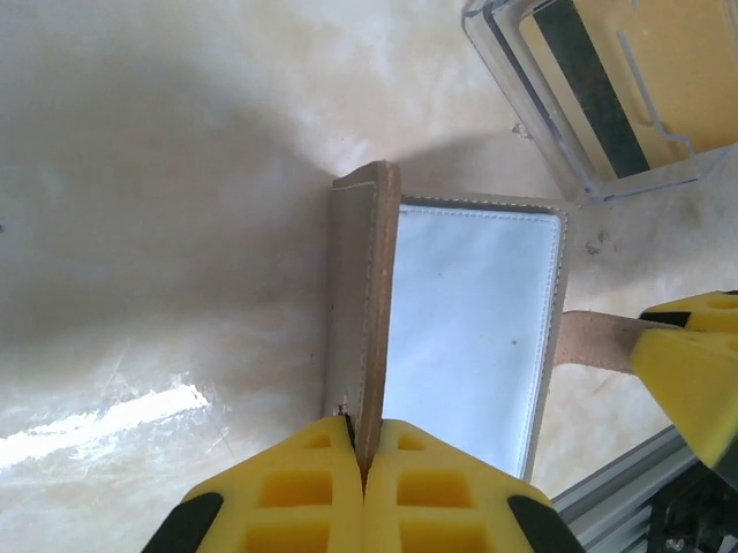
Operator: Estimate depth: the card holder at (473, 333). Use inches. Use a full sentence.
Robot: The card holder at (473, 333) has a depth from the camera of 5.8 in.
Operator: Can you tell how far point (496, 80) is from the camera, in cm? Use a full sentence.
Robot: Seen from the camera, point (496, 80) lies at a depth of 17.3 cm.
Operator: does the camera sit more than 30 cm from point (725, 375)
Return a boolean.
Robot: false
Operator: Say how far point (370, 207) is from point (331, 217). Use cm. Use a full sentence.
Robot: The distance from point (370, 207) to point (331, 217) is 5.9 cm.
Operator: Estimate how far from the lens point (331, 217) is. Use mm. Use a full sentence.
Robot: Measured from the camera, point (331, 217) is 142 mm away.
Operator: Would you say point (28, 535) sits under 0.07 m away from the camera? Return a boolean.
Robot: false
